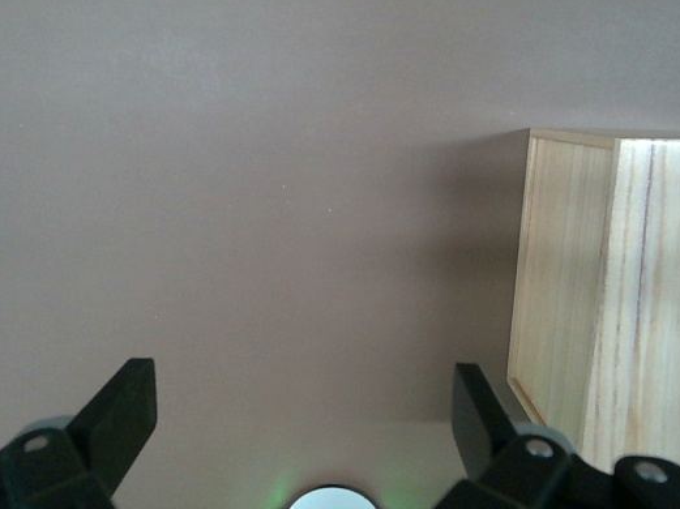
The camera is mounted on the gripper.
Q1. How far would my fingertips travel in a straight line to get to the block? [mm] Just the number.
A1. 409

